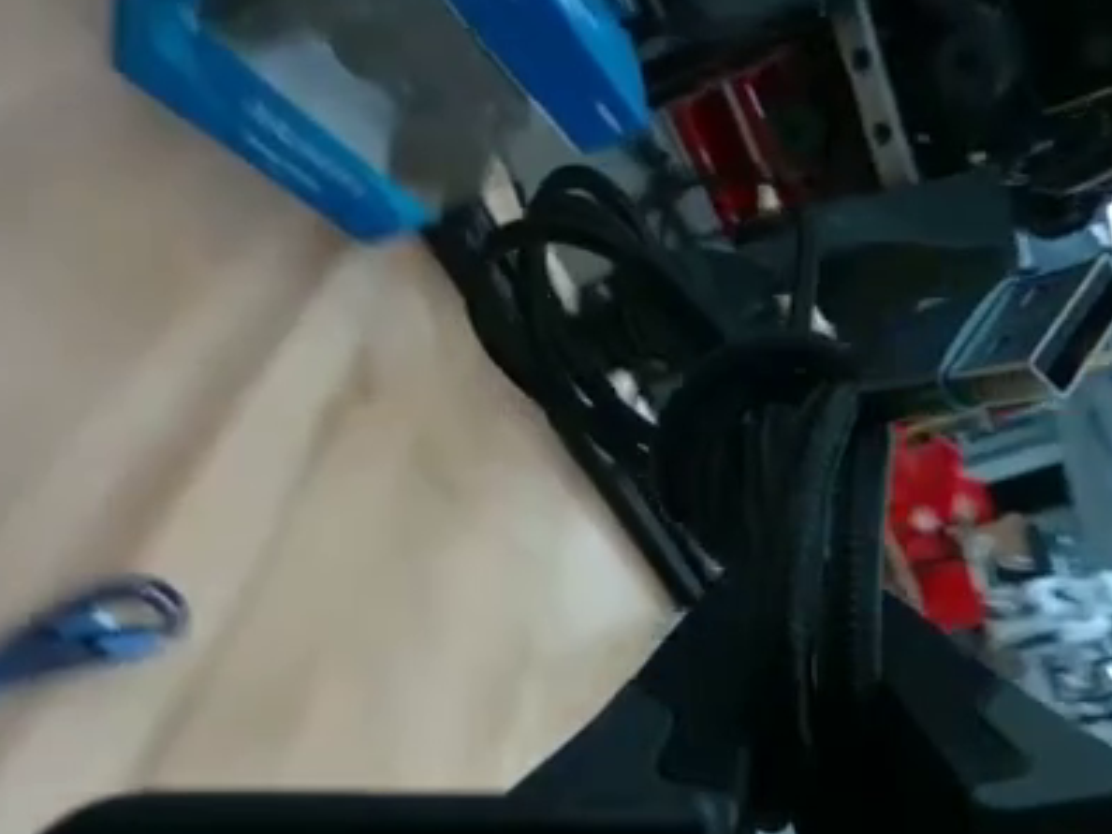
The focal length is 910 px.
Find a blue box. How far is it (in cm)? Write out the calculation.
Location: (366, 54)
Edges: (141, 88), (641, 88)
Size in pixels = 641 - 141 = 500 px
Actual size ~ 22.8 cm
Depth = focal length * actual size / size in pixels = 910 * 22.8 / 500 = 41.5 cm
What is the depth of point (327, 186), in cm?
47.1
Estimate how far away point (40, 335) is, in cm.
31.6
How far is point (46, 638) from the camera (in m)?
0.277
